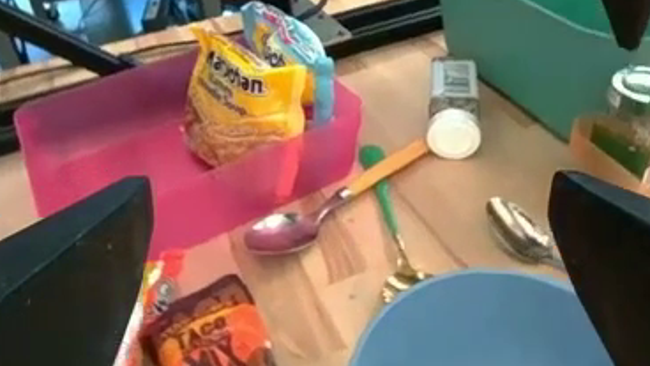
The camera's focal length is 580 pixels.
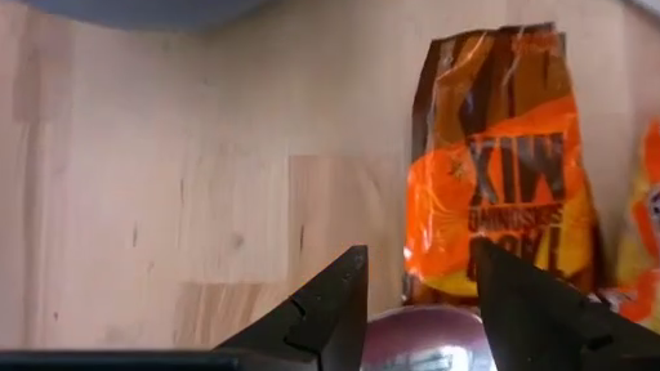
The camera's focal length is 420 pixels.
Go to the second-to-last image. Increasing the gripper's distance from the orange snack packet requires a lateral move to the right.
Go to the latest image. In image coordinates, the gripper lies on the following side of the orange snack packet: left.
